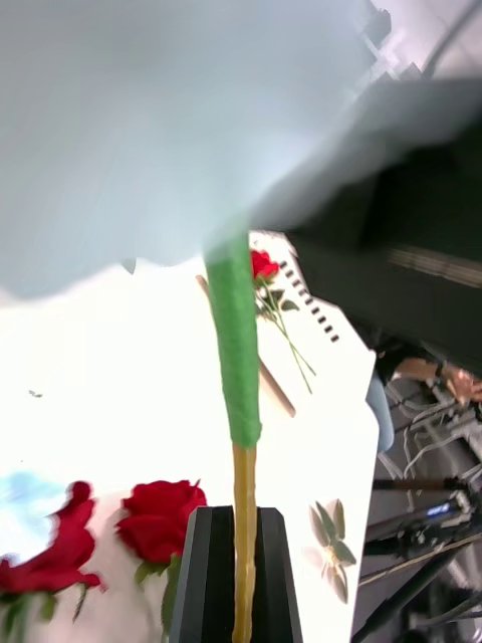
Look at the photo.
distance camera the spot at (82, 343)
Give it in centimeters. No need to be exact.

That's 43 centimeters.

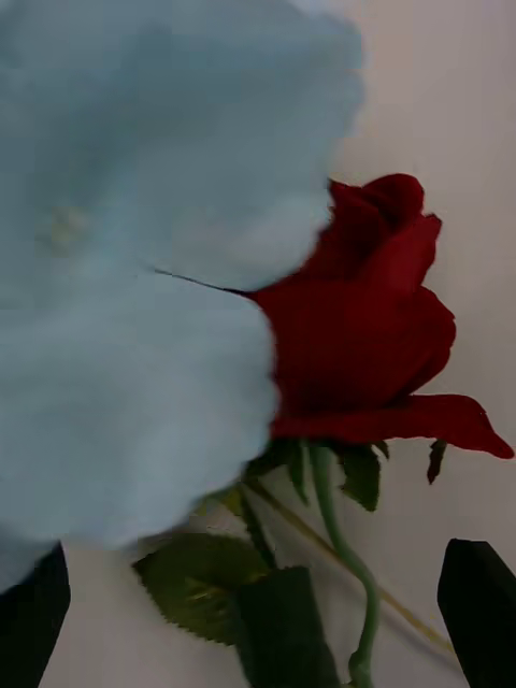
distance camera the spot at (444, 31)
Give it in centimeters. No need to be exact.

That's 18 centimeters.

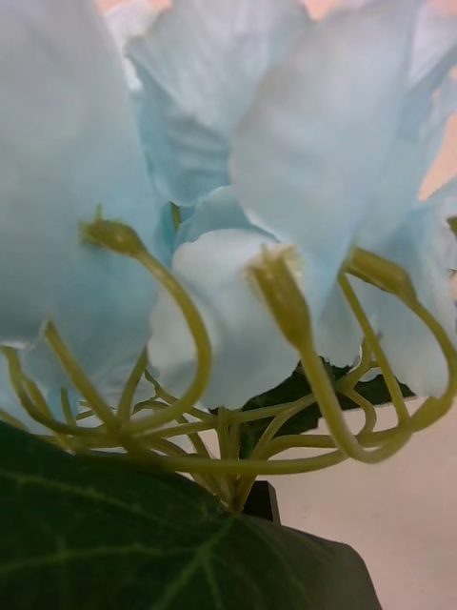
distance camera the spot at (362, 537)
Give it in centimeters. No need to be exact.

That's 18 centimeters.

